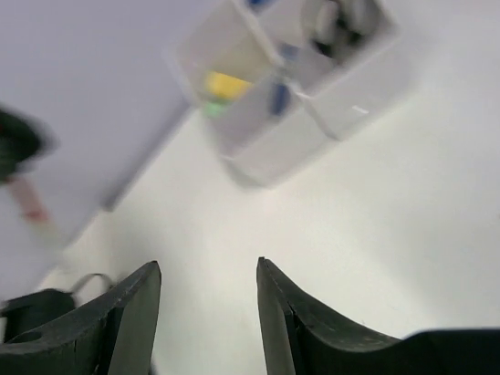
> Right or left — which way should the gripper go to back away from the yellow eraser at (225,87)?
Left.
> Say the robot moves its gripper 40 cm forward in the direction it's pointing. Would the fingertips end up past where they'd be level with the white organiser box at (235,41)?
Yes.
> Say right or left: where is the white organiser box at (235,41) relative to the gripper jaws in the photo?
Right.
